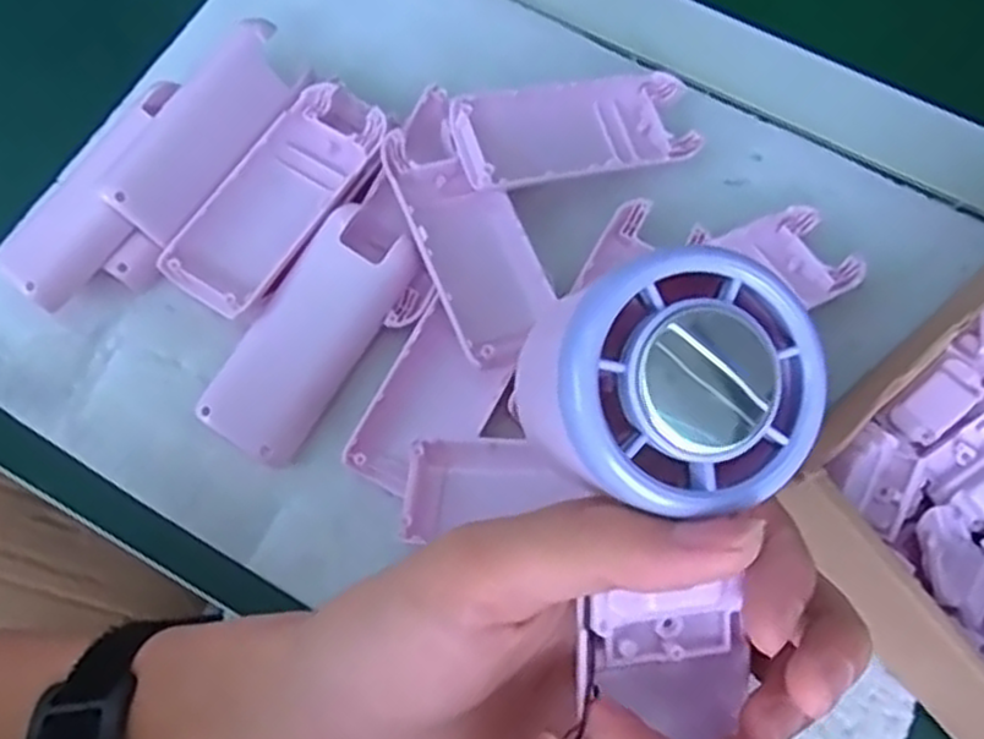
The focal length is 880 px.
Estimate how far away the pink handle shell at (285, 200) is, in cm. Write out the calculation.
Endpoints: (363, 101), (193, 297)
Actual span ≈ 10.6 cm
Span in the image = √((363 - 193)² + (297 - 101)²) = 259 px
Distance = focal length × actual span / span in the image = 880 × 10.6 / 259 = 36.0 cm
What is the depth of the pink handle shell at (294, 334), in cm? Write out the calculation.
Endpoints: (406, 234), (248, 455)
Actual span ≈ 10.6 cm
Span in the image = √((406 - 248)² + (455 - 234)²) = 272 px
Distance = focal length × actual span / span in the image = 880 × 10.6 / 272 = 34.3 cm
